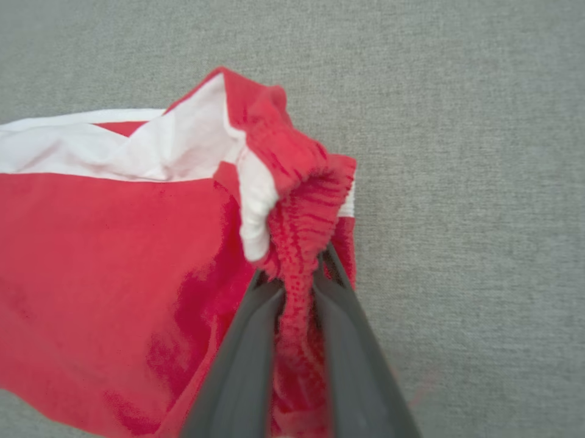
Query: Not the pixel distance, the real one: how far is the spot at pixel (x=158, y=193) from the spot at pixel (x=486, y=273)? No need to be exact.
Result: Approximately 0.15 metres.
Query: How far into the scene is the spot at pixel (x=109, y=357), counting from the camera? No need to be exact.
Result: Roughly 0.14 metres from the viewpoint.
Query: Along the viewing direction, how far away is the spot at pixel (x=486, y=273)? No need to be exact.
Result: Somewhere near 0.13 metres.
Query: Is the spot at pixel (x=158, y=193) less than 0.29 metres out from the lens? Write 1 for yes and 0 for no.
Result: 1
